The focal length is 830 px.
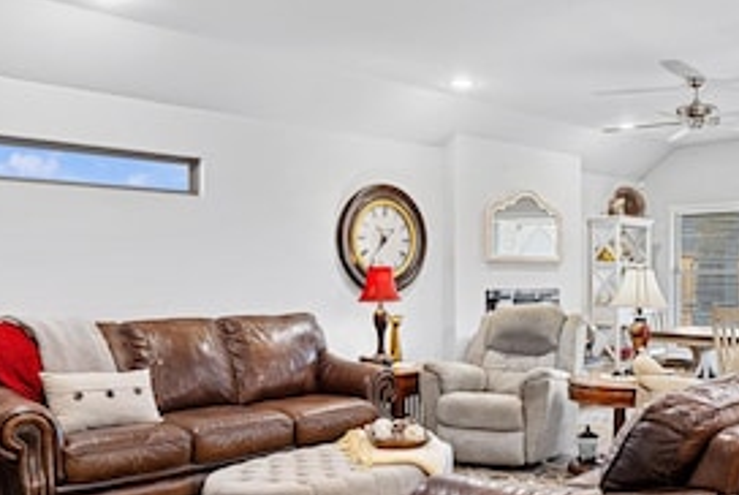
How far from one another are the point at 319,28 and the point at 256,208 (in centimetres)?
158

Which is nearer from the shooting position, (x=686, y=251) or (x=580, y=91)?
(x=580, y=91)

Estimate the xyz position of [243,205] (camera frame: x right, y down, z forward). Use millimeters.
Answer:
(-810, -278, 5869)

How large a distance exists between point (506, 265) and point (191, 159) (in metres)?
2.86

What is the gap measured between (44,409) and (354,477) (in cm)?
156

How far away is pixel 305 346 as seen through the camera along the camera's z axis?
551 centimetres

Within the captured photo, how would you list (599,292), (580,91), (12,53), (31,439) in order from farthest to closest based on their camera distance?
1. (599,292)
2. (580,91)
3. (12,53)
4. (31,439)

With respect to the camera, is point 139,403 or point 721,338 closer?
point 139,403

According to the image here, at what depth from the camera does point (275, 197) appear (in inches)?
237

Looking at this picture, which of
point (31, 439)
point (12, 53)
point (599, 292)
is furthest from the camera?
point (599, 292)

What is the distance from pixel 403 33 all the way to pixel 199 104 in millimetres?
1562

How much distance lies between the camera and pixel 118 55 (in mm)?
5067

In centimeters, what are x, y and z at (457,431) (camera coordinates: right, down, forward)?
(57, 114, 514)

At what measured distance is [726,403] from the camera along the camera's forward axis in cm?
195

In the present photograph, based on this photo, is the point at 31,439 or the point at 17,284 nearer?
the point at 31,439

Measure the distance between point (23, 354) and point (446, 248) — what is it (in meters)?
3.42

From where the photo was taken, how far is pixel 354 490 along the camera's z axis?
10.6ft

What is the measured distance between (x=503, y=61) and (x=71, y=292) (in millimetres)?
2931

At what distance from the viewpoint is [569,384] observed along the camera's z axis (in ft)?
16.2

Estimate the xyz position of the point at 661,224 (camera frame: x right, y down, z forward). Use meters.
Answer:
(3.17, -0.25, 8.63)

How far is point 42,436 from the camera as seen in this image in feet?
12.8

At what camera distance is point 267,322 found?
18.0 feet

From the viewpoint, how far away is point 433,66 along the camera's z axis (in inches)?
216
